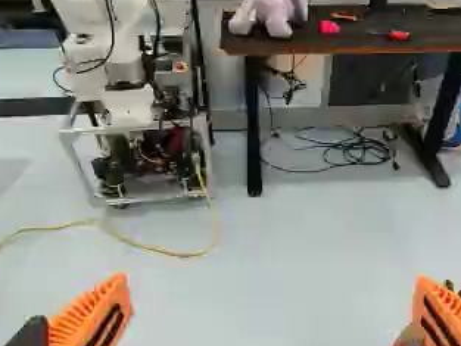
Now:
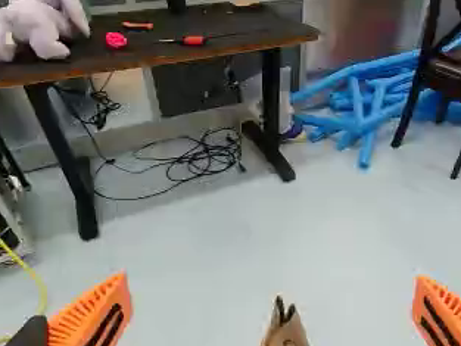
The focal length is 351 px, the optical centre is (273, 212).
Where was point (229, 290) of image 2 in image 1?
[370, 270]
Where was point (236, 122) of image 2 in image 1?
[394, 122]
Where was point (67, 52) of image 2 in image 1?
[290, 32]
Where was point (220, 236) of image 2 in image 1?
[366, 221]
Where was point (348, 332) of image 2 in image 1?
out of view
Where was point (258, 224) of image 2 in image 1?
[405, 220]
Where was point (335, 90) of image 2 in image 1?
out of view
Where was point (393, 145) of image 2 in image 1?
out of view
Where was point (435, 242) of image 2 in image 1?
out of view
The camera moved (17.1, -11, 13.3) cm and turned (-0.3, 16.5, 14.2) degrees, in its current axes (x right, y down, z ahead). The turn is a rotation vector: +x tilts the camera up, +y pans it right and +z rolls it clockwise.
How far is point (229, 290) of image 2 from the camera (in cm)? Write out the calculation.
Same point in image 1: (370, 270)
Lens distortion: small
With the camera's turn undone = (370, 270) rotated by (0.3, -16.5, -14.2) degrees = (278, 253)
Shift in x = 278 - 229 = 49 px
Pixels from centre = 278 - 273 = 5 px
Depth = (focal length × move right - pixels from centre × move ahead) / shift = (351 × 17.1 - 5 × 13.3) / 49 = (6002.1 - 66.5) / 49 = 5935.6 / 49 = 121.1 cm
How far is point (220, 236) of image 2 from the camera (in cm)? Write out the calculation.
Same point in image 1: (366, 221)
Lens distortion: small
With the camera's turn undone = (366, 221) rotated by (0.3, -16.5, -14.2) degrees = (263, 209)
Shift in x = 263 - 220 = 43 px
Pixels from centre = 263 - 273 = -10 px
Depth = (focal length × move right - pixels from centre × move ahead) / shift = (351 × 17.1 - (-10) × 13.3) / 43 = (6002.1 - (-133)) / 43 = 6135.1 / 43 = 142.7 cm
